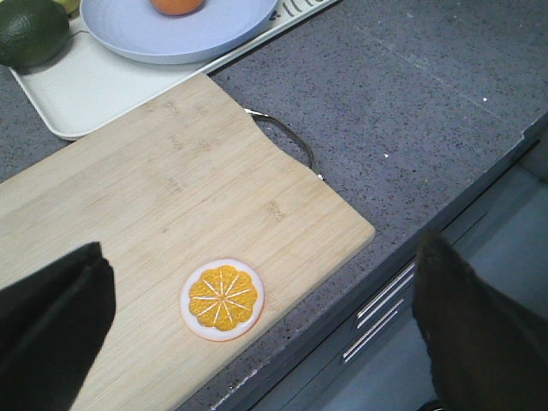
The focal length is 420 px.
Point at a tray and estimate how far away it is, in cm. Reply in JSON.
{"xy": [90, 86], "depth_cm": 44.1}
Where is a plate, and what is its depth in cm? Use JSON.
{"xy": [130, 27], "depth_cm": 49.3}
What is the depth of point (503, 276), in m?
1.195
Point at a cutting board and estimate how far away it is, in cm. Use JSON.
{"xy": [180, 186], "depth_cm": 34.9}
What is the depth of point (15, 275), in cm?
31.3
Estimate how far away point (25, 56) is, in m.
0.432
